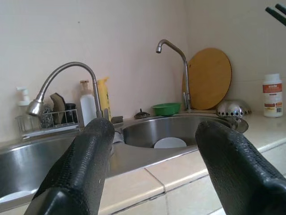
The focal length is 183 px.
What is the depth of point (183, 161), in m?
0.347
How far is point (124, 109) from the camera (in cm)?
86.6
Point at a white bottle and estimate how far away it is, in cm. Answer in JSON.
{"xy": [271, 95], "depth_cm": 56.3}
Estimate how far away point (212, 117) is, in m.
0.714
